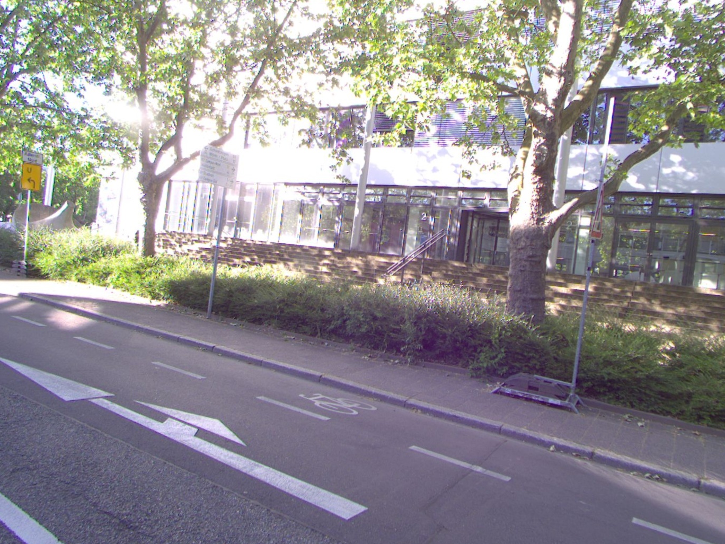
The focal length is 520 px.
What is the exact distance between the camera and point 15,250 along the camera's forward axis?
16046mm

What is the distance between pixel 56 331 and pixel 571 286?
13.0 m

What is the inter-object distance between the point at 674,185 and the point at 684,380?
13023mm

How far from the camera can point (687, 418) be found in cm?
686

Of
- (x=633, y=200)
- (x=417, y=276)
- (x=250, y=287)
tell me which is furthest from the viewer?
(x=633, y=200)

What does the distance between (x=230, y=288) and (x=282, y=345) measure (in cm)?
292

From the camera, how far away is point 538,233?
8537 millimetres

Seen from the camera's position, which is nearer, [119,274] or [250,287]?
[250,287]

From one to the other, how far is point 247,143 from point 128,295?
59.6ft

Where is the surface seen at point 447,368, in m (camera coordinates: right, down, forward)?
(1.39, 1.51, 8.51)

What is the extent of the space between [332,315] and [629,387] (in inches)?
202

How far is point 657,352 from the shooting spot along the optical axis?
7928 millimetres

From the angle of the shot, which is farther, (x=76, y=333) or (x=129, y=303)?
(x=129, y=303)

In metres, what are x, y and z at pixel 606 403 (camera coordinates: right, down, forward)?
(3.41, 1.77, 7.29)

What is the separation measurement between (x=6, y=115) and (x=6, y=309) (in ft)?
49.6

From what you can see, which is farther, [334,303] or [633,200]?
[633,200]

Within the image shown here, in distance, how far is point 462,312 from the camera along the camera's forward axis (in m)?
8.95

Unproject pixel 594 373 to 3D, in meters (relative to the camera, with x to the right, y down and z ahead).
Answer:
(3.32, 1.39, 7.47)

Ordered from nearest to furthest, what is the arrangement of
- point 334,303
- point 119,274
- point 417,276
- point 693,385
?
point 693,385, point 334,303, point 119,274, point 417,276

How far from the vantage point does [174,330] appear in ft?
31.9

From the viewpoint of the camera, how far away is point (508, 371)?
8.08 m

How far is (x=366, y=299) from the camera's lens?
9.68 meters

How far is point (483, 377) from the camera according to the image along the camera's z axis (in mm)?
8164
